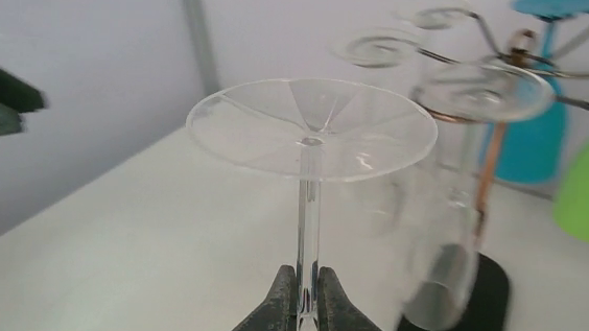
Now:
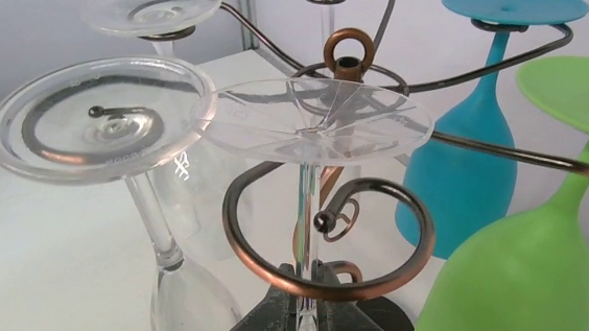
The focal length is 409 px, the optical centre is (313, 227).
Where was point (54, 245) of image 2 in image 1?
[160, 304]
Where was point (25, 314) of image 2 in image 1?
out of view
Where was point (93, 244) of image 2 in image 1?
[196, 292]
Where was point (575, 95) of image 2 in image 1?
out of view
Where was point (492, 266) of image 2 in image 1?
out of view
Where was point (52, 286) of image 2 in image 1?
out of view
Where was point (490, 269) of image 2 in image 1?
out of view
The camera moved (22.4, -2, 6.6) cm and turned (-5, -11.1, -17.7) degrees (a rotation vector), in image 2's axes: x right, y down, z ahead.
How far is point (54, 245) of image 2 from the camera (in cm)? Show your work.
In image 1: (160, 304)
Lens distortion: small
Corrected for the turn = (160, 304) rotated by (5, 11.1, 17.7) degrees = (235, 230)
Shift in x = 235 - 54 = 181 px
Pixels from centre = 235 - 313 = -78 px
Depth = (focal length × move right - pixels from centre × move ahead) / shift = (409 × 22.4 - (-78) × 6.6) / 181 = (9161.6 - (-514.8)) / 181 = 9676.4 / 181 = 53.5 cm
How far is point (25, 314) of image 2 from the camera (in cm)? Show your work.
In image 1: out of view, so can't triangulate
Estimated depth ≈ 46.1 cm
